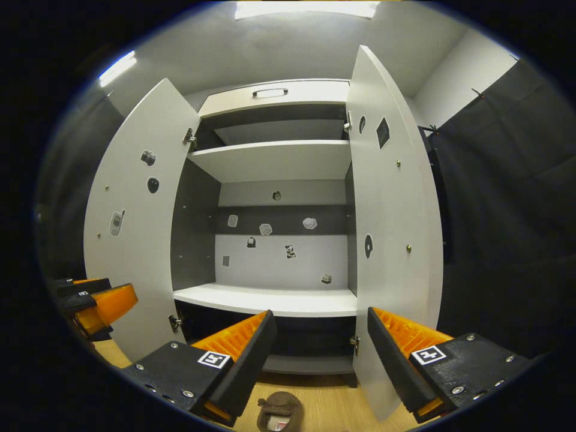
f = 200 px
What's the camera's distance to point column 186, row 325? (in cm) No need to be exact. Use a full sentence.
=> The camera sees point column 186, row 325 at a depth of 41 cm.
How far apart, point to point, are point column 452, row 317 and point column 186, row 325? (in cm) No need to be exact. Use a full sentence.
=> Point column 186, row 325 lies at a distance from point column 452, row 317 of about 113 cm.
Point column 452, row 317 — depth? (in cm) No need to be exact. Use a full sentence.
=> The range from the camera to point column 452, row 317 is 53 cm.
